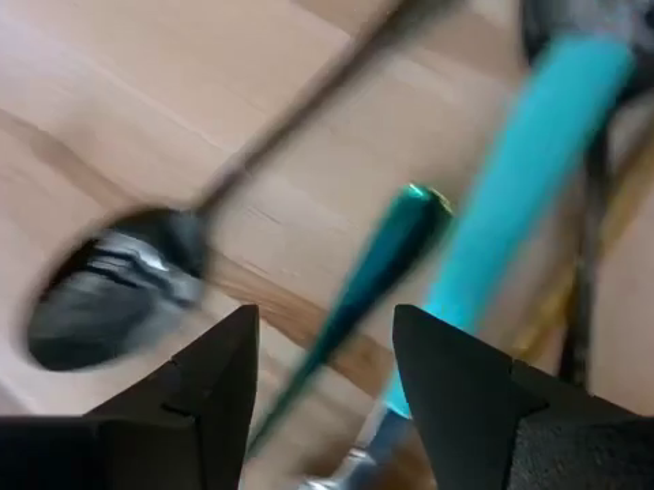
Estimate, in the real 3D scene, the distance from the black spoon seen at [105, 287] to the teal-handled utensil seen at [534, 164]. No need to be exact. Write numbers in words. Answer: One hundred thirty-one millimetres
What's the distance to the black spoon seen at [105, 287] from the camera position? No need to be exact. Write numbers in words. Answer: One hundred thirty-five millimetres
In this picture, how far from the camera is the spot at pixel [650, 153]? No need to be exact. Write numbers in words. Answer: One hundred twenty-nine millimetres
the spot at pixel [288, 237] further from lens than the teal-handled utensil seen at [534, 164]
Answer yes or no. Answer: Yes
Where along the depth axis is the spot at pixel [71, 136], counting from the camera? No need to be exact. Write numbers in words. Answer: One hundred sixty-three millimetres
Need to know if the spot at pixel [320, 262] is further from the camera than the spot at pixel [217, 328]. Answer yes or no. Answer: Yes
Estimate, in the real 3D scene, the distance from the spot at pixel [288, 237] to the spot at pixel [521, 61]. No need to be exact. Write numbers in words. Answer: Eighty-seven millimetres
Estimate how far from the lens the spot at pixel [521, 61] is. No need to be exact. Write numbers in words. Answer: One hundred thirty-three millimetres
